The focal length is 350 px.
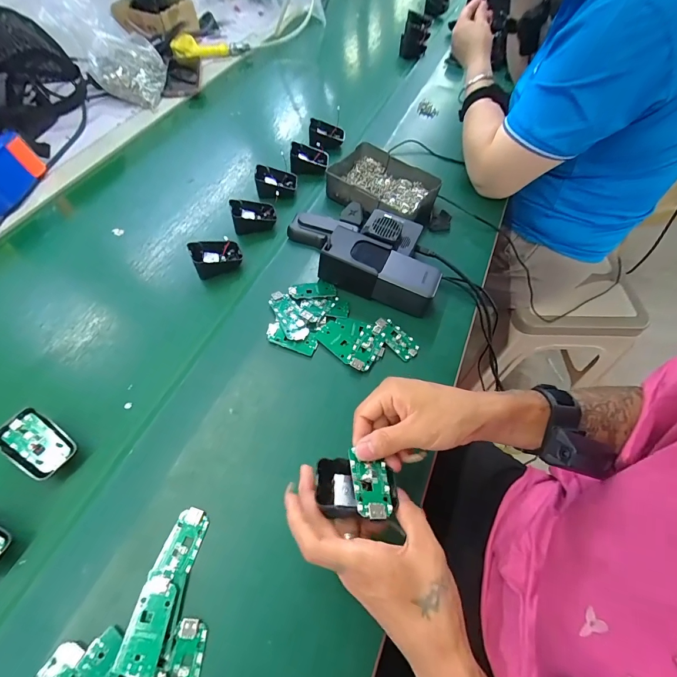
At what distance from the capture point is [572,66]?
1.500 feet

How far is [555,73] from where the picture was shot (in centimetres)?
47.8

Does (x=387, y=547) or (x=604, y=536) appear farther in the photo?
(x=604, y=536)

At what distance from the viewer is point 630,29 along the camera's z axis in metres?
0.423

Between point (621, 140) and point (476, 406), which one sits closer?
point (476, 406)

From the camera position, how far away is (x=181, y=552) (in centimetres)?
32.2

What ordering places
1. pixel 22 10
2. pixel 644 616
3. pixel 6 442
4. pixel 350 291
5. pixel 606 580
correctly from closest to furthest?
pixel 644 616, pixel 606 580, pixel 6 442, pixel 350 291, pixel 22 10

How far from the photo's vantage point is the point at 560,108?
48.3 centimetres

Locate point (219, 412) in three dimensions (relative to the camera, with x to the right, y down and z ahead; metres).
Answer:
(-0.133, 0.083, 0.393)

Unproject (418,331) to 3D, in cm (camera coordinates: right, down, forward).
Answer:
(10.5, -1.0, 46.4)

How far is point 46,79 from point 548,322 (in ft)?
3.817

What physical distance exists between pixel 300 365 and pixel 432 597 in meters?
0.261

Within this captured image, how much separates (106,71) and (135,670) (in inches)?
38.52

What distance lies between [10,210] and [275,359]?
1.667 feet

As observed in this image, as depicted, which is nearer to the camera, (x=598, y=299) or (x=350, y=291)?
(x=350, y=291)

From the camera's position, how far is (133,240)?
56.0cm

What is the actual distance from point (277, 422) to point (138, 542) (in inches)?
6.49

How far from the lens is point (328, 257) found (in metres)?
0.456

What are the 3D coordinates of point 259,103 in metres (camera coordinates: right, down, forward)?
(-0.240, -0.715, 1.066)

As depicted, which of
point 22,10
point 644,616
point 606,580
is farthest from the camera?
point 22,10

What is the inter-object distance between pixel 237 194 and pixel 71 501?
48.0 centimetres

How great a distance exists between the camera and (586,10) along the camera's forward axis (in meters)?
0.455

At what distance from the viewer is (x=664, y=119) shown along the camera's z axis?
0.481m
